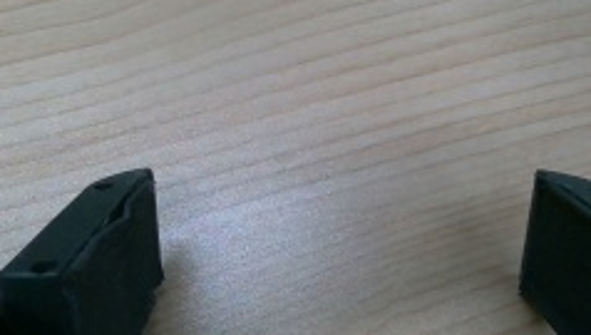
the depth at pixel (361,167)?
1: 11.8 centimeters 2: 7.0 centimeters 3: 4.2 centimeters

1

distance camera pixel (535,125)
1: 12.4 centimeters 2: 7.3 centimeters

1

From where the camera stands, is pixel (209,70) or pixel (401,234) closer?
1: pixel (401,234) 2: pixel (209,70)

1

